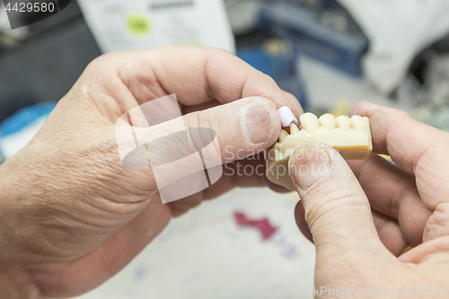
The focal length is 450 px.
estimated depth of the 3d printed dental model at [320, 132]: 0.195 m
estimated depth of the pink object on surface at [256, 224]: 0.310 m
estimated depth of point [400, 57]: 0.354 m
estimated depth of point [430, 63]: 0.361 m
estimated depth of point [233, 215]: 0.318 m
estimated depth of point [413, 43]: 0.350 m
